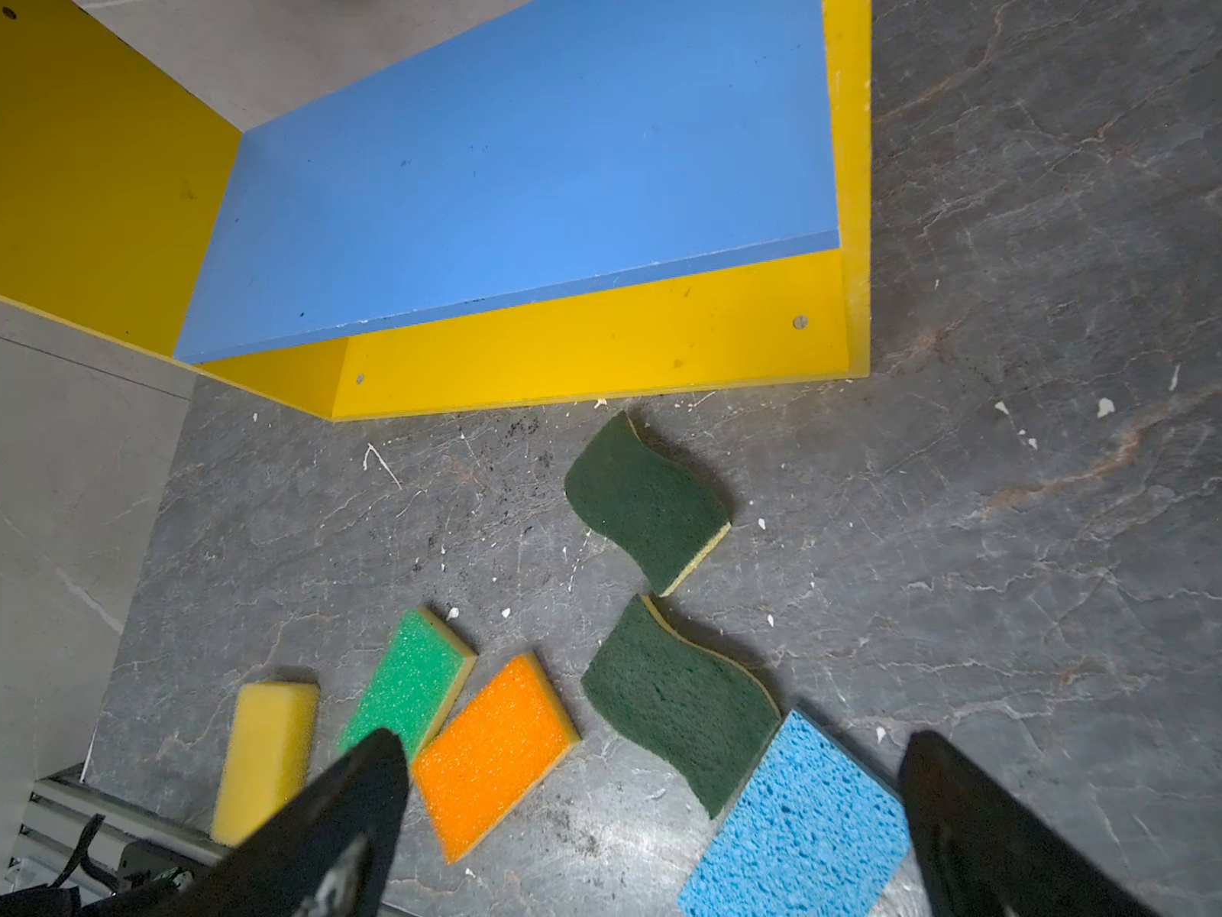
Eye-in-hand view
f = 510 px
Input: If the frame were rotated by two half-turns, where would the orange sponge @ (511, 737) sit relative to the yellow sponge @ (266, 766), left or right?
A. left B. right
Output: B
Input: If the yellow sponge @ (266, 766) is struck on the side facing toward the green sponge @ (679, 698), which way does it get knocked from the camera's view, left or right?
A. left B. right
Output: A
Input: If this scene were split into depth-ordered layers for compositing, would the layer for the light blue sponge @ (811, 845) sit above the layer for the yellow sponge @ (266, 766)?
A. yes B. no
Output: A
Input: Which half of the frame is the worse place to drop a tool that must not touch the light blue sponge @ (811, 845), left or right?
A. right B. left
Output: A
Input: From the camera's angle, does the light blue sponge @ (811, 845) head right if it's pushed away from the orange sponge @ (511, 737)?
A. yes B. no
Output: A
